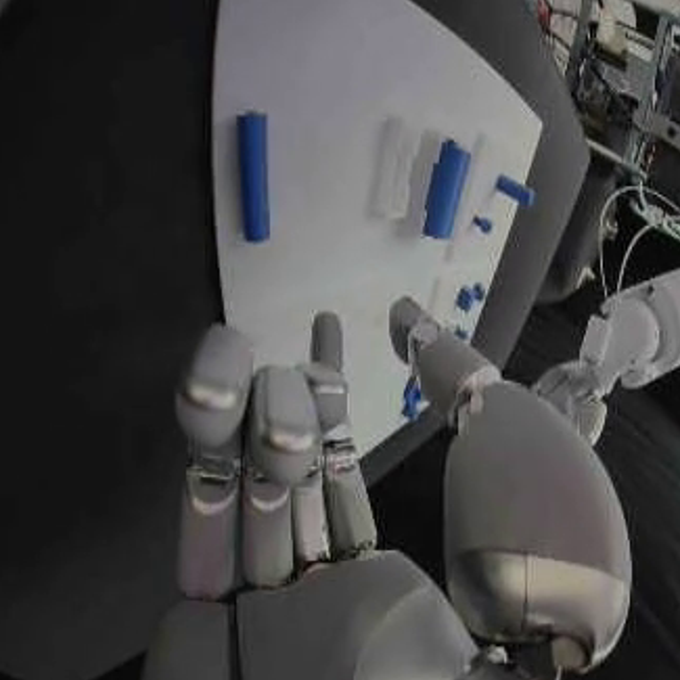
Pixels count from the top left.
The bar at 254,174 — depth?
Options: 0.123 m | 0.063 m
0.123 m
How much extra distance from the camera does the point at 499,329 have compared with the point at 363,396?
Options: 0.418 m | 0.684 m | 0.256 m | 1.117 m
0.256 m
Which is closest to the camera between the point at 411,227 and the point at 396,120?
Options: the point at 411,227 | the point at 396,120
the point at 396,120
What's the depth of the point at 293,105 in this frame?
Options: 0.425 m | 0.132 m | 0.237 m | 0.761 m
0.132 m
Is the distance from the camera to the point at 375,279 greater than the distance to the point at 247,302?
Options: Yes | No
Yes
